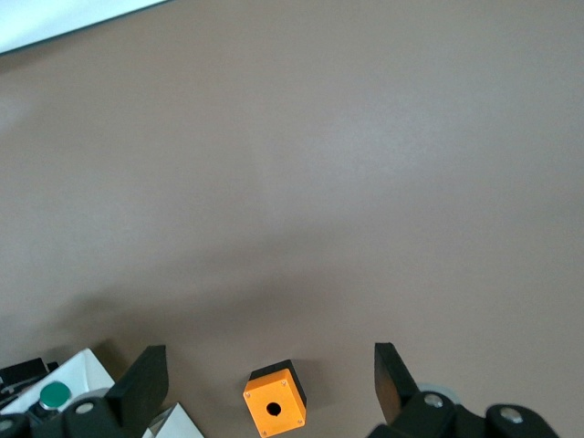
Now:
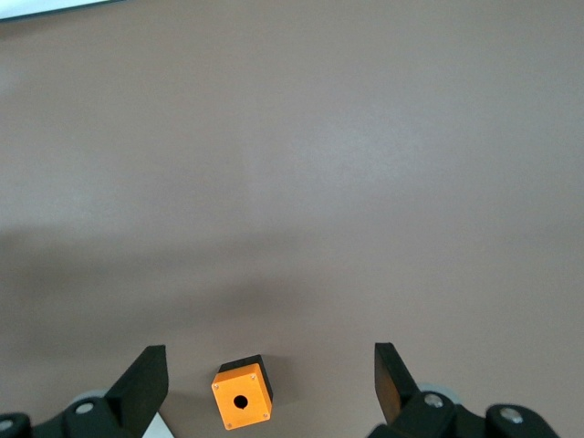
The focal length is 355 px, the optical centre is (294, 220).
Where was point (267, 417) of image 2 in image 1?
[302, 423]
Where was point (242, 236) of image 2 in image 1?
[261, 241]
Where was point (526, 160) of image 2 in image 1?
[556, 133]
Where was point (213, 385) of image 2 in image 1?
[245, 393]
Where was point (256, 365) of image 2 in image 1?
[287, 370]
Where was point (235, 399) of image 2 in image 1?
[268, 406]
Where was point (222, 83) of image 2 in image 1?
[227, 87]
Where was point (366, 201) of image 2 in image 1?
[385, 193]
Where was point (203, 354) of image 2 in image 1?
[233, 362]
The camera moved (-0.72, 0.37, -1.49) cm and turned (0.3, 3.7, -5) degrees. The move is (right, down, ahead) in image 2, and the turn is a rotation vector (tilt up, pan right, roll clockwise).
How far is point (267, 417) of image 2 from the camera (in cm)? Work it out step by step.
Match in image 1: (302, 423)
Lens distortion: small
Corrected for the turn = (302, 423) rotated by (-0.3, -3.7, 5) degrees = (261, 425)
Parallax in y = 425 − 417 = 8 px, too small to triangulate
Depth ≈ 53.4 cm
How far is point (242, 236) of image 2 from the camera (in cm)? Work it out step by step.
Match in image 1: (261, 241)
Lens distortion: small
Corrected for the turn = (261, 241) rotated by (-0.3, -3.7, 5) degrees = (236, 239)
Parallax in x = 236 − 242 = -6 px, too small to triangulate
Depth ≈ 57.3 cm
